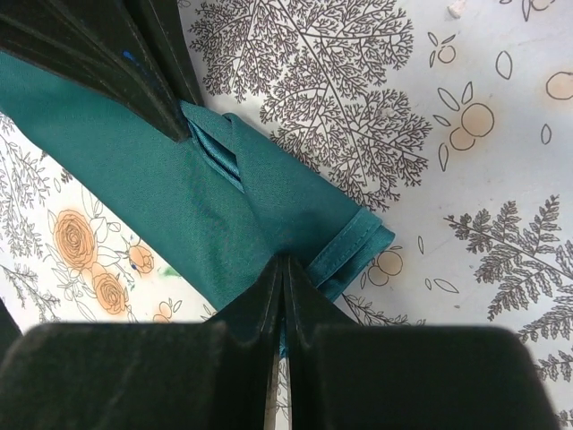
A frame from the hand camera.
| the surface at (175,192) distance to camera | 16.7 cm |
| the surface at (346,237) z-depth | 12.9 cm |
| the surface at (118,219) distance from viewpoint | 20.0 cm |
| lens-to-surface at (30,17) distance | 11.0 cm |
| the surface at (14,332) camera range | 27.4 cm |
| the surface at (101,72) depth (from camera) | 12.6 cm |
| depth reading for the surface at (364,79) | 13.0 cm |
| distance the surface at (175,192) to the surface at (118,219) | 5.7 cm |
